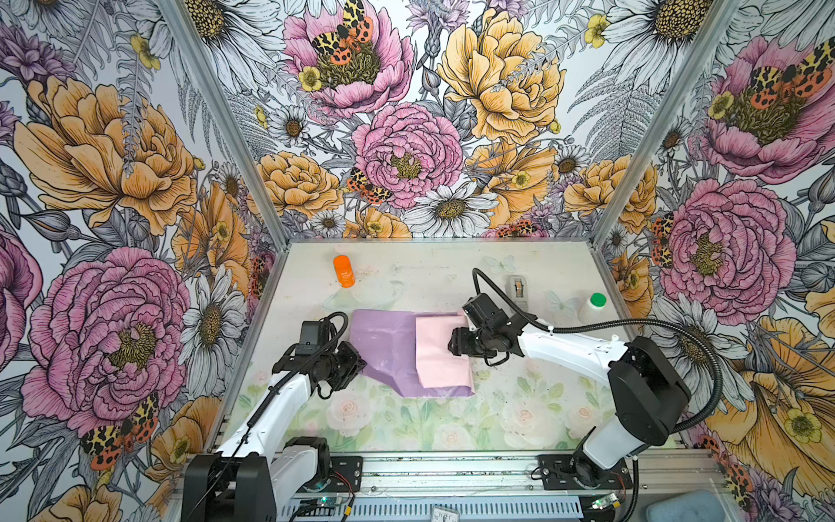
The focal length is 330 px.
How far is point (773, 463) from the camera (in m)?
0.647
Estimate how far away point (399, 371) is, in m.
0.908
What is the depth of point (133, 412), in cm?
63.6
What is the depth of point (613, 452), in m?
0.589
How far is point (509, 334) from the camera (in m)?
0.636
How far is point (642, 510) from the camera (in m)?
0.709
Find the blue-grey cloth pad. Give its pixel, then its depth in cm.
(698, 505), 68.6 cm
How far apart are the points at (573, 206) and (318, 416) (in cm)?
105.8
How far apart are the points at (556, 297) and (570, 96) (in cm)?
59.2
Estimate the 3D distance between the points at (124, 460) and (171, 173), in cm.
58.1
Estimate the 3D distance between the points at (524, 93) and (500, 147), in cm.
16.1
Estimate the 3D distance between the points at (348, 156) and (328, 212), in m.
0.245
